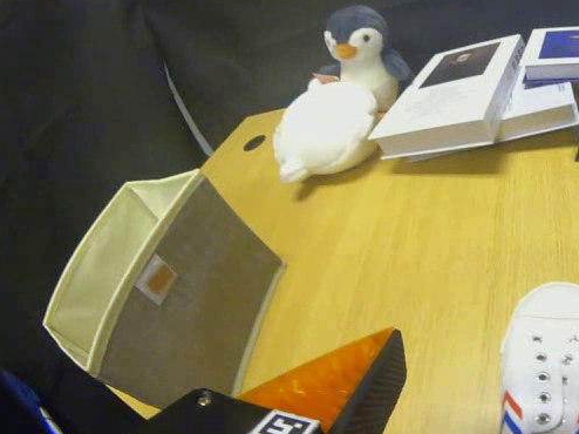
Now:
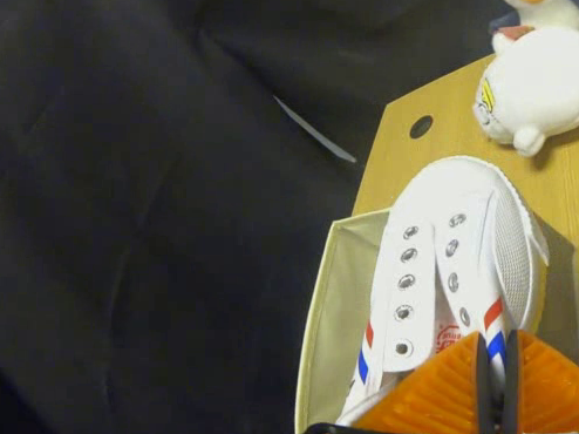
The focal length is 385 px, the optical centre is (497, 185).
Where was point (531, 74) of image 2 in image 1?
[312, 116]
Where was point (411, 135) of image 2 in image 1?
[244, 148]
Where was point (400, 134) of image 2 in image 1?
[239, 144]
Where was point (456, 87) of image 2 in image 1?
hidden
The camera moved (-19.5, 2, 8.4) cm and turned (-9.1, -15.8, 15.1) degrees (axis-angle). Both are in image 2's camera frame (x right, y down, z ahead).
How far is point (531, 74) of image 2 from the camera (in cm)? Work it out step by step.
Match in image 1: (312, 116)
Lens distortion: too large to triangulate
Depth by eye: about 44.1 cm
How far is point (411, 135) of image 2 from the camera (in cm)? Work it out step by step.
Match in image 1: (244, 148)
Lens distortion: too large to triangulate
Depth by eye: about 72.7 cm
